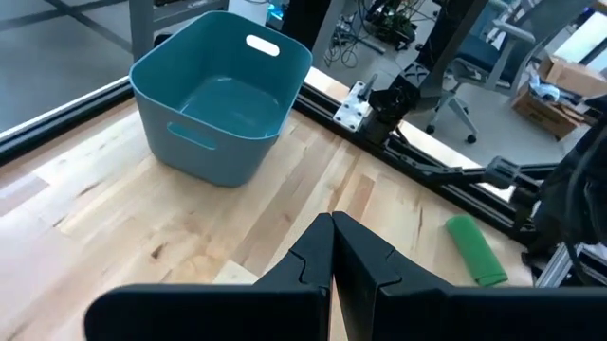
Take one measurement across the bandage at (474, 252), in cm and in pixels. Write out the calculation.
True span ≈ 4.9 cm
Opposite edges: (462, 259), (489, 244)
Apparent span = √((489 - 462)² + (259 - 244)²) = 31 px
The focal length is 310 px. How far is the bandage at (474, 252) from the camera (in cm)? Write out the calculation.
Distance = focal length × true span / apparent span = 310 × 4.9 / 31 = 49.0 cm
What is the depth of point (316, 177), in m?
0.512
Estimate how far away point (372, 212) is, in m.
0.505
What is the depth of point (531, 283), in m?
0.529
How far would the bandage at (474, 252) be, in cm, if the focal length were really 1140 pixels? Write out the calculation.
Distance = focal length × true span / apparent span = 1140 × 4.9 / 31 = 180.2 cm
